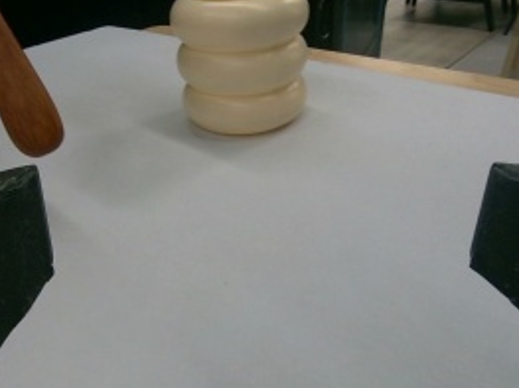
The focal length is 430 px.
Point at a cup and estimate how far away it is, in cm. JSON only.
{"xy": [241, 60], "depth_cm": 30.2}
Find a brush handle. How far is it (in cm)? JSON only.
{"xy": [2, 60], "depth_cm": 22.7}
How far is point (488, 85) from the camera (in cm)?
43.7
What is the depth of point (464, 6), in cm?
358.3
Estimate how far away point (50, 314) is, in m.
0.202
